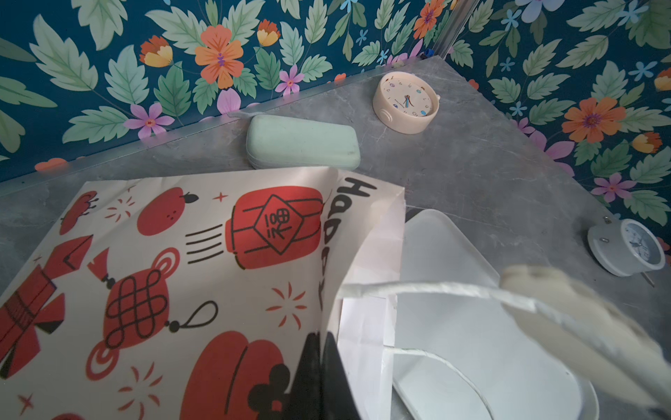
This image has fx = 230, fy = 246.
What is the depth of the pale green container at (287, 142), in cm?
34.2
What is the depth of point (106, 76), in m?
0.28
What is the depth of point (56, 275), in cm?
19.7
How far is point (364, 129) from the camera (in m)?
0.44
